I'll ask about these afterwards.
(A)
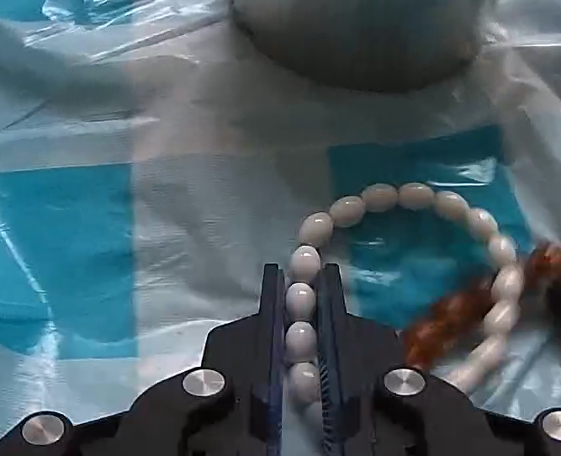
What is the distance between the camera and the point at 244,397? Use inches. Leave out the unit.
3.2
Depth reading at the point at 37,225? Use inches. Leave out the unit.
5.1
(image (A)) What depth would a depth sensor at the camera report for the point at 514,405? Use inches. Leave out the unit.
4.6
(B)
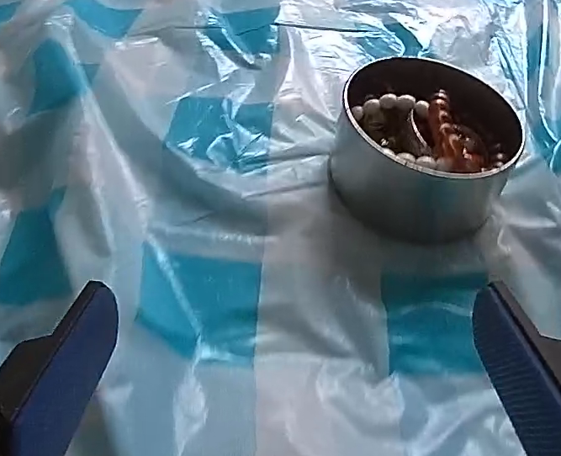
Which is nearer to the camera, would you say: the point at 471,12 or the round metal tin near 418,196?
round metal tin near 418,196
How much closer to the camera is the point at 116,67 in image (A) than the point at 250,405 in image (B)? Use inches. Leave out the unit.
1.7
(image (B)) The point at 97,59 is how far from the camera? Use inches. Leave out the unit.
11.4
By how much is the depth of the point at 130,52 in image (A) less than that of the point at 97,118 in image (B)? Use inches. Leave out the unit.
4.4
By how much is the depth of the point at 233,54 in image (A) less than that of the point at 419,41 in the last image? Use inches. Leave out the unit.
7.9
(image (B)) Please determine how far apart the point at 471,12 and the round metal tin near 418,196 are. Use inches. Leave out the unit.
9.3
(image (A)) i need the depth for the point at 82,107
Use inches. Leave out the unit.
5.6
